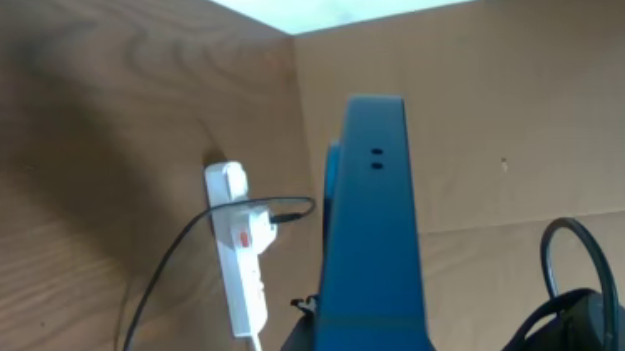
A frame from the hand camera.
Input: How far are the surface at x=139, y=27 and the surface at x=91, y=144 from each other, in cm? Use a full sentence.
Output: A straight line from the surface at x=139, y=27 to the surface at x=91, y=144 would be 15.1 centimeters long.
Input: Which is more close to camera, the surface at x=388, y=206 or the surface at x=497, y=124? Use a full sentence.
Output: The surface at x=388, y=206 and the surface at x=497, y=124 differ in depth, and the closer of them is the surface at x=388, y=206.
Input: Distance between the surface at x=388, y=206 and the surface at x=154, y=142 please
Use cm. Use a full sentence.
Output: The direct distance between the surface at x=388, y=206 and the surface at x=154, y=142 works out to 48.6 centimeters.
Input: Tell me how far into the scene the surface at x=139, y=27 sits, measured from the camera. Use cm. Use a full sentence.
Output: The camera is separated from the surface at x=139, y=27 by 54.9 centimeters.
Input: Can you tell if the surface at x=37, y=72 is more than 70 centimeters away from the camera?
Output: No.
